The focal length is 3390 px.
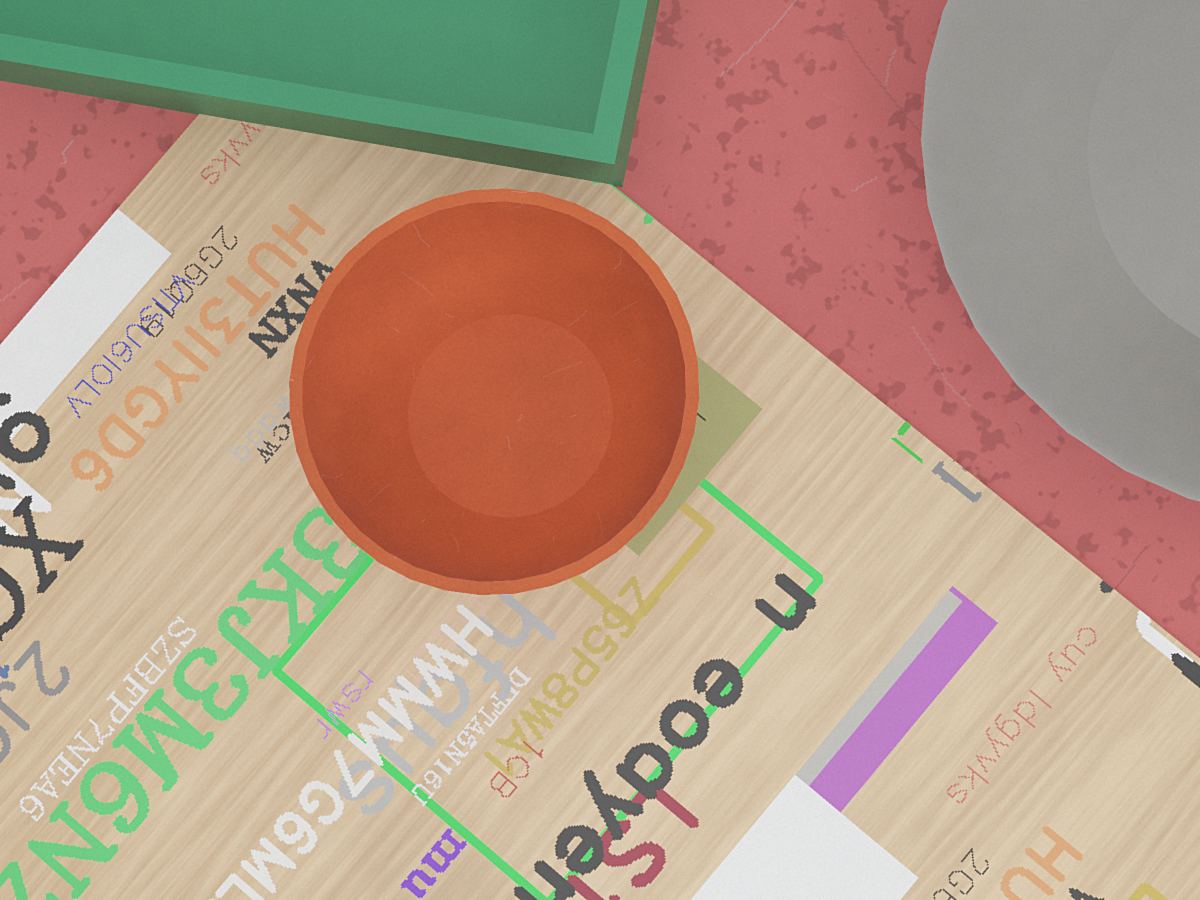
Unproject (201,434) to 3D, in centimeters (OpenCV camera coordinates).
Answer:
(-9.4, -0.4, 80.3)

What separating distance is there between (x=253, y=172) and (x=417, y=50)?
49 millimetres

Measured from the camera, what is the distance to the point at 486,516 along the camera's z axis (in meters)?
0.790

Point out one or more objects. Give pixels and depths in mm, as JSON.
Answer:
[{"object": "bowl", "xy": [494, 391], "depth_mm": 795}]

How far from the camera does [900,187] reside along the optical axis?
2.621 feet

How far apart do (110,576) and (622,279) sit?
0.141 meters

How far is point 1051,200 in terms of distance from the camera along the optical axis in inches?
30.97

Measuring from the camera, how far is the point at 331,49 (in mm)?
814

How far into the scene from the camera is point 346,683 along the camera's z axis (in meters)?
0.791

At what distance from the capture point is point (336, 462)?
0.775 metres

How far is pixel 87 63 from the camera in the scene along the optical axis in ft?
2.621

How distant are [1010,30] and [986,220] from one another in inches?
1.81

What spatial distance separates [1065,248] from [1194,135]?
4.1cm

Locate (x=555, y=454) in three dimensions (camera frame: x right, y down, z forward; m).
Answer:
(-0.010, 0.001, 0.791)

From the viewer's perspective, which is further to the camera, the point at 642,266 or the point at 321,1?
the point at 321,1

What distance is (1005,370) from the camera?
79.0 cm

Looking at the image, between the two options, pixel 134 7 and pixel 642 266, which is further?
pixel 134 7
